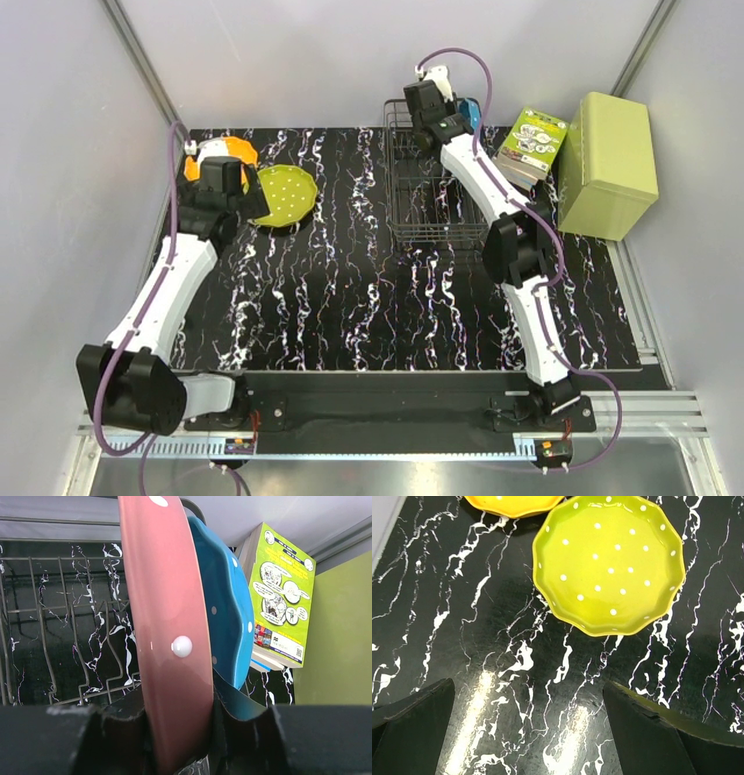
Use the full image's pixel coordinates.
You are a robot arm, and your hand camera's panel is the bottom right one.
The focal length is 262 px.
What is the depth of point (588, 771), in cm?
33.7
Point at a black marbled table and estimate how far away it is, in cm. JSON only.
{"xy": [484, 660], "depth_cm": 34.8}
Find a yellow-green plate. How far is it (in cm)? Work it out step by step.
Pixel: (609, 561)
Edge pixels: (533, 565), (683, 561)
Apparent span = sqrt((683 - 533)**2 + (565 - 561)**2) = 150 px
True span ~ 19.2 cm
Depth = focal length * true span / apparent span = 262 * 19.2 / 150 = 33.5 cm
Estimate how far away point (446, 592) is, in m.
0.35
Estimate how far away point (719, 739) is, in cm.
7.2
